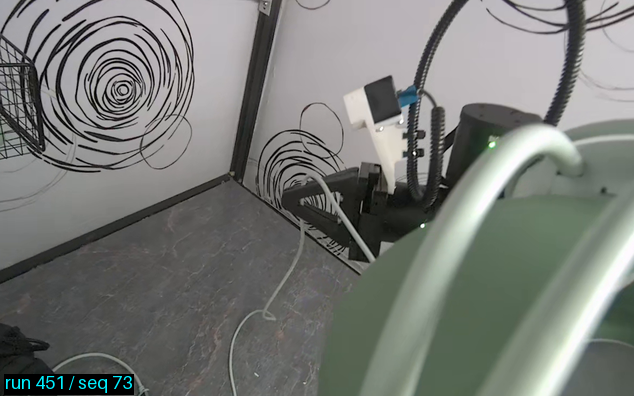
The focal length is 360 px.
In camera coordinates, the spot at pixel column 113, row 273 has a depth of 63.8 centimetres.
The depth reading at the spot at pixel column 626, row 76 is 52.8 centimetres.
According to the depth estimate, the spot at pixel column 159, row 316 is 60.2 centimetres from the camera.
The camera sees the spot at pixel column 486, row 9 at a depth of 60.1 centimetres.
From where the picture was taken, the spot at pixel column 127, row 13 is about 58.5 centimetres away.
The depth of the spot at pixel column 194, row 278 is 68.3 centimetres.
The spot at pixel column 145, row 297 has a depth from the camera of 62.3 centimetres.
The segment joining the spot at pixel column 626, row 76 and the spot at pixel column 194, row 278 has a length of 76.2 centimetres.
